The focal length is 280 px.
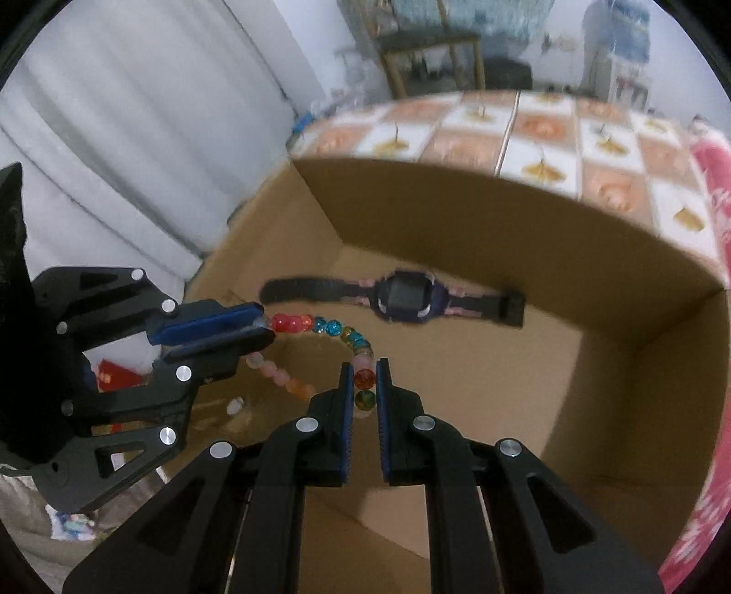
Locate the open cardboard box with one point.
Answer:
(617, 347)

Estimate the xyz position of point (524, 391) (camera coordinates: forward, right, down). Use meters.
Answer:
(0.158, 0.107, 0.059)

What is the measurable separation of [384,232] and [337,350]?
97 mm

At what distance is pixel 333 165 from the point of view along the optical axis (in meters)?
0.164

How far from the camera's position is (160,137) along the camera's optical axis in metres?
0.718

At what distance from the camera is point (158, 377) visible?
110 millimetres

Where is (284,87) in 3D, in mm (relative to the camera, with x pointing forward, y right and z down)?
(1115, -412, -1122)

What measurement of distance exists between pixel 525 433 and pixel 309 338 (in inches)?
7.06

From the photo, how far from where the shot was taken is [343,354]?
0.213 m

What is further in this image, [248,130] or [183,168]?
[248,130]

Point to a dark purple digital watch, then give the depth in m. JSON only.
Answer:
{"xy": [405, 302], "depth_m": 0.202}

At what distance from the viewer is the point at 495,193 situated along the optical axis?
12.3 centimetres

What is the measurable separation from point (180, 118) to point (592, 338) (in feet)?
4.271

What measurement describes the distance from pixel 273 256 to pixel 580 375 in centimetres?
23.4

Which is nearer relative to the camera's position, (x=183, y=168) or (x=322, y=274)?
(x=322, y=274)

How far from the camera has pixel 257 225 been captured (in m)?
0.176

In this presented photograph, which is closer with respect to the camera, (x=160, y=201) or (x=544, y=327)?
(x=544, y=327)

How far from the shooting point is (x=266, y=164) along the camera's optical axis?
1.192 metres

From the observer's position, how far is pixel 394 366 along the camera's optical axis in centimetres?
19.6
